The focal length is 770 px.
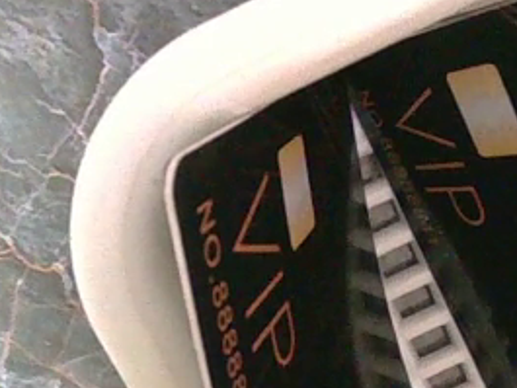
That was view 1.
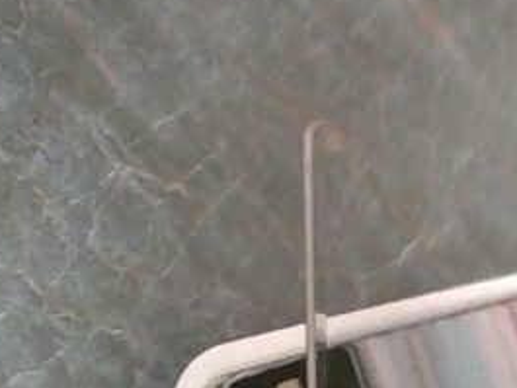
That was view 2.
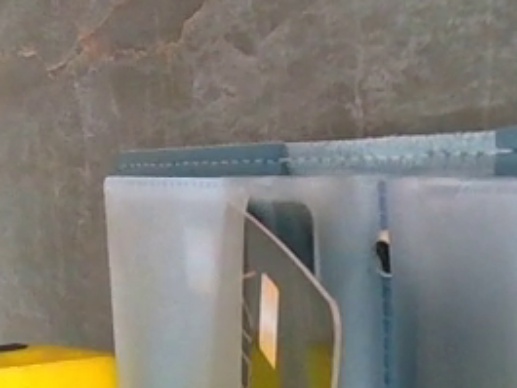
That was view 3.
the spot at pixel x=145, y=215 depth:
15 cm
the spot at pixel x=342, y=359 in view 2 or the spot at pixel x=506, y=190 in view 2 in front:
The spot at pixel x=342, y=359 in view 2
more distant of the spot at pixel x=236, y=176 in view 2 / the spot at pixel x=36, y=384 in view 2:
The spot at pixel x=236, y=176 in view 2
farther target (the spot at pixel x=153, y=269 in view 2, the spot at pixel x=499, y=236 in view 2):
The spot at pixel x=499, y=236 in view 2
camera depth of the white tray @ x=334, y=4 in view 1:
7 cm
